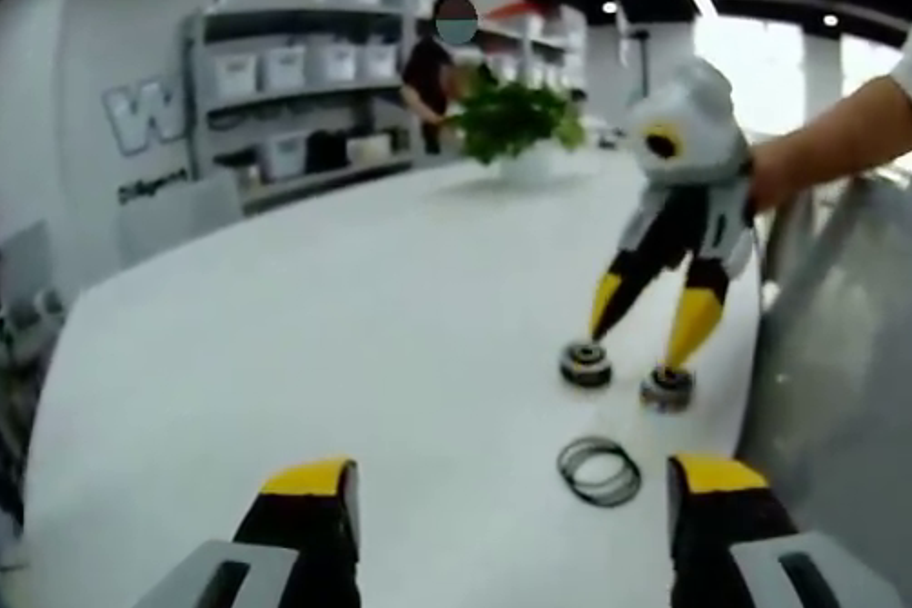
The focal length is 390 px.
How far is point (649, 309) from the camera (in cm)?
38.5
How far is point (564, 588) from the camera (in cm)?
14.3
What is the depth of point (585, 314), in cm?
38.5
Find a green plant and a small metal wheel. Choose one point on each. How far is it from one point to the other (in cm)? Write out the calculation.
Green plant: at (509, 117), depth ≈ 86.7 cm
Small metal wheel: at (585, 367), depth ≈ 27.9 cm
Gap in the image plane ≈ 46.2 cm
Depth gap = 86.7 − 27.9 = 58.8 cm
Distance = √(gap in the image plane² + depth gap²) = √(46.2² + 58.8²) = 74.8 cm
